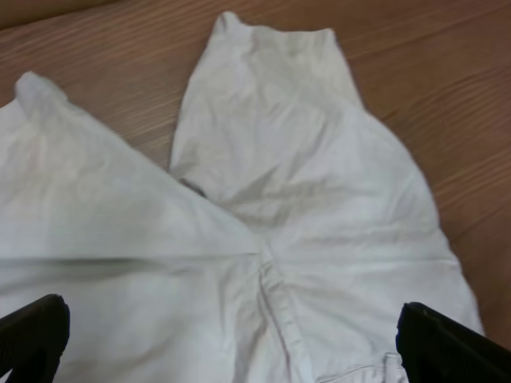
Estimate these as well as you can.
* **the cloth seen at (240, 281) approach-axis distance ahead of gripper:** 0.23 m
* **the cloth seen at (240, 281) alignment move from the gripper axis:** right 0.01 m and down 0.19 m
